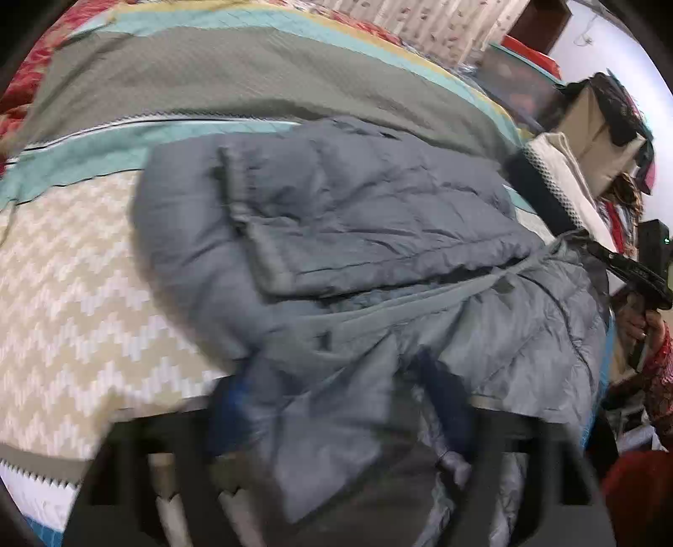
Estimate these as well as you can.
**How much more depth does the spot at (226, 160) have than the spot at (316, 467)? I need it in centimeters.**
3.7

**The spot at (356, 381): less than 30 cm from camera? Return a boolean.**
true

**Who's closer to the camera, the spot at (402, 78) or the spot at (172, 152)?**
spot at (172, 152)

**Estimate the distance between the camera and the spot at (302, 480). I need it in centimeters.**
8.5

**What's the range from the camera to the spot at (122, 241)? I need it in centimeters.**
15.6

